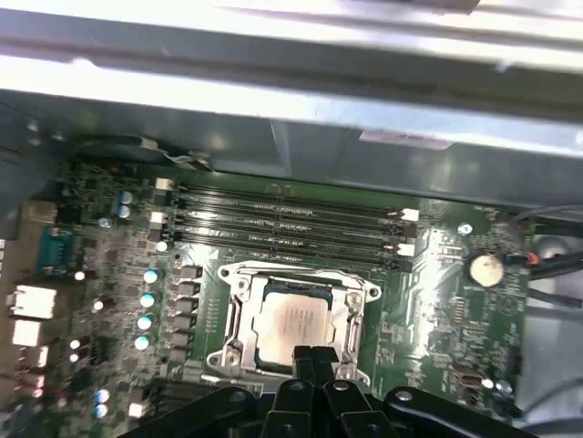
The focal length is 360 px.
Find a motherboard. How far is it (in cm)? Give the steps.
Location: (189, 278)
Opposite edges: (20, 299), (525, 299)
Size in the image = 525 - 20 = 505 px
Real size: about 30.6 cm
Depth = focal length * real size / size in the image = 360 * 30.6 / 505 = 21.8 cm
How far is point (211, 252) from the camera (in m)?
0.23
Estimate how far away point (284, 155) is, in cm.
17.5
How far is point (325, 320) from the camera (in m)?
0.22
